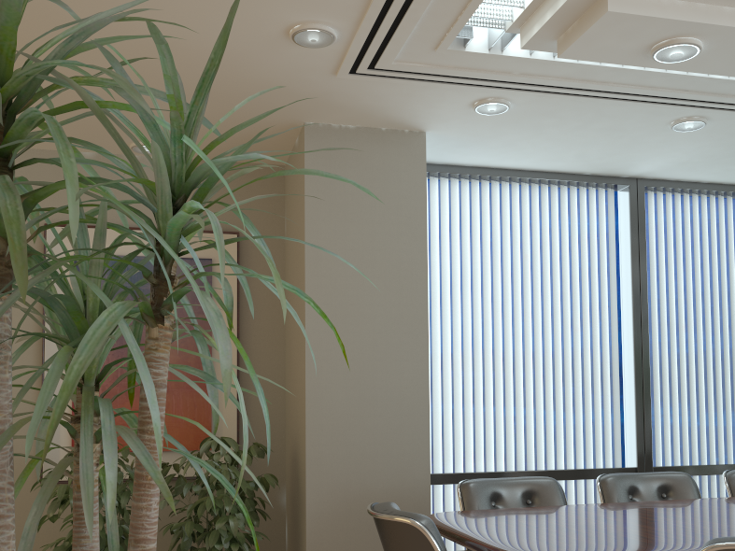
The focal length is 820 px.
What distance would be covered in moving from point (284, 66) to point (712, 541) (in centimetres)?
318

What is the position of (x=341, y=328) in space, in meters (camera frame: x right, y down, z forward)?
(-0.16, 0.33, 5.12)

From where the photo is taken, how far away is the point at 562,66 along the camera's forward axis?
445 centimetres

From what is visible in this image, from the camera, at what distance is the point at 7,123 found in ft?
3.96

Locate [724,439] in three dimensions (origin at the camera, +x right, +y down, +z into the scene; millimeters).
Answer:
(2900, 1325, 6511)

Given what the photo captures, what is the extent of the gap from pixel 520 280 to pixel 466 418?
115 cm

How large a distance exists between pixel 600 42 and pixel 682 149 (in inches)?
94.6

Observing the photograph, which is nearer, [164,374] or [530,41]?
[164,374]

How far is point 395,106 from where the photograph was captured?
198 inches

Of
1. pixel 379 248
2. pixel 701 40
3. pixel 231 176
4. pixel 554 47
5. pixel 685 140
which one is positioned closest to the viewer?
pixel 231 176

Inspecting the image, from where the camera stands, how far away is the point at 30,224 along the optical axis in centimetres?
106

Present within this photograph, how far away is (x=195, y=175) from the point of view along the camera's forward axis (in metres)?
1.20

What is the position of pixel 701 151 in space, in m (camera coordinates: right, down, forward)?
(2.37, -0.87, 5.87)

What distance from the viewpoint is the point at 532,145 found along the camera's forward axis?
5.73 meters

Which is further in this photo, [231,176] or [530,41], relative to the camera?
[530,41]

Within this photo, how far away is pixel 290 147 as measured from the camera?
5.76m

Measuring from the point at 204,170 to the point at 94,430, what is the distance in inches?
17.6

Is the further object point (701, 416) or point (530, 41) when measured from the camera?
point (701, 416)

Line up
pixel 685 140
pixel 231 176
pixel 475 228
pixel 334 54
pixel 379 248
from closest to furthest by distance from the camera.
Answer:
1. pixel 231 176
2. pixel 334 54
3. pixel 379 248
4. pixel 685 140
5. pixel 475 228

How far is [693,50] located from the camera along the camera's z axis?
3.75m

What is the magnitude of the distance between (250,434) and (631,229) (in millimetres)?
3317

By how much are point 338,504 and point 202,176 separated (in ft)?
13.2

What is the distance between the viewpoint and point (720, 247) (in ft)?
22.0
